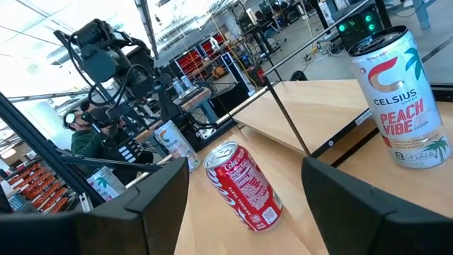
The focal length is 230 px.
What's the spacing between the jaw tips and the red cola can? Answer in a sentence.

The red cola can is 186 mm away.

